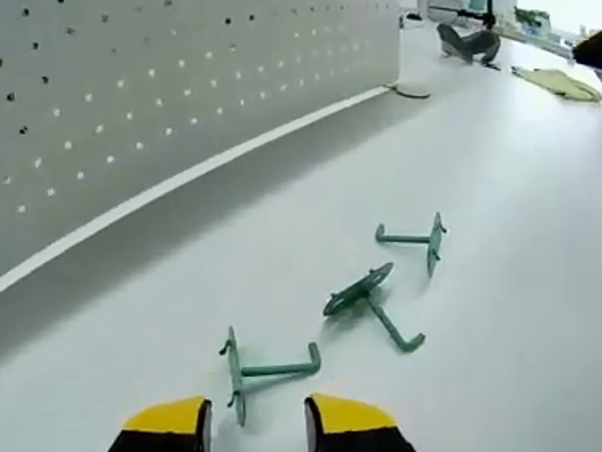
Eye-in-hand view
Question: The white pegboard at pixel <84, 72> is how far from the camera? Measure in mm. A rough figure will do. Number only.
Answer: 178

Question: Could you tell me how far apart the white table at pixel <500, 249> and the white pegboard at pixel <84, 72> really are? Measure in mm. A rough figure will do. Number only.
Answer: 304

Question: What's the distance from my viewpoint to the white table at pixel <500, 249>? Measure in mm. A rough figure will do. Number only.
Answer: 201

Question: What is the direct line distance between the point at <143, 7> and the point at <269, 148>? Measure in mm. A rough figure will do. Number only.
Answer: 176

